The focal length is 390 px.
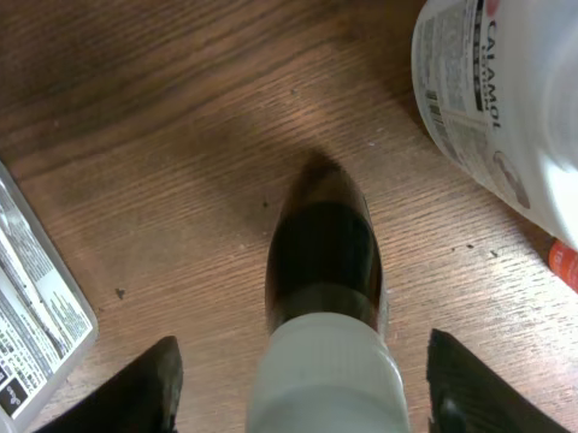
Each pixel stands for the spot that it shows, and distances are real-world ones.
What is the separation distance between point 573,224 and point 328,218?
0.057 metres

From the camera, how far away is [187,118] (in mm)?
162

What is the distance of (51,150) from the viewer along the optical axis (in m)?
0.172

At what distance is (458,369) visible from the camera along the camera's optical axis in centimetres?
7.7

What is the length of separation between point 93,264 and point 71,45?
0.099 m

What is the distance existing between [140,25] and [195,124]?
4.3 centimetres

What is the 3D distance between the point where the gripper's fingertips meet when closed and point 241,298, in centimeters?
9.7

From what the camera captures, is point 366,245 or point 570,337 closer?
point 366,245

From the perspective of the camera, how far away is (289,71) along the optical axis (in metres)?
0.153

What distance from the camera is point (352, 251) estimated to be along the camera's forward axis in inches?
3.95

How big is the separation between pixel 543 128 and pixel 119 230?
6.76 inches

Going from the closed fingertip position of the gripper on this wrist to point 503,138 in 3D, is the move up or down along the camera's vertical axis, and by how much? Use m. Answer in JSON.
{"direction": "up", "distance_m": 0.049}

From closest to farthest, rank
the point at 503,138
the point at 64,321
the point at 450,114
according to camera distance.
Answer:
the point at 503,138 → the point at 450,114 → the point at 64,321

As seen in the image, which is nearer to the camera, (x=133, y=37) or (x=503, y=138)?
(x=503, y=138)

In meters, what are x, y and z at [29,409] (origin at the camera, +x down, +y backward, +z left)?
(0.074, -0.148, 0.099)

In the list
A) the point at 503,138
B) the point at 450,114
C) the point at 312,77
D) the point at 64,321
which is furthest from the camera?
the point at 64,321

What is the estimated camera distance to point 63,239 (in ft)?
0.611

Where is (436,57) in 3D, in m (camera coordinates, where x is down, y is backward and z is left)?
(-0.043, -0.104, -0.040)

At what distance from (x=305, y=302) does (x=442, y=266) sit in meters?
0.111

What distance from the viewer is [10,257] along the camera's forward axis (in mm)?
158

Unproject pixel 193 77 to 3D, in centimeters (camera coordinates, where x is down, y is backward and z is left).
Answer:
(-5.6, -15.7, 3.9)

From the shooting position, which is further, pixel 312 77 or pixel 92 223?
pixel 92 223

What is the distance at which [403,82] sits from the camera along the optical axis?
15.1 cm

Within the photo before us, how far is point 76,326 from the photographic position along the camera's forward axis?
7.14 inches

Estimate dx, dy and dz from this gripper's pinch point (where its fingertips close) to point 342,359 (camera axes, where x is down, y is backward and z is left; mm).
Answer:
(-10, 28, -9)

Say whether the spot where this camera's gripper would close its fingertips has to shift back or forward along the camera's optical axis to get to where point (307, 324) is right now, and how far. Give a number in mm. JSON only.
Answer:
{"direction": "back", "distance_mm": 19}

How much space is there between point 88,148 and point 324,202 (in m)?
0.116
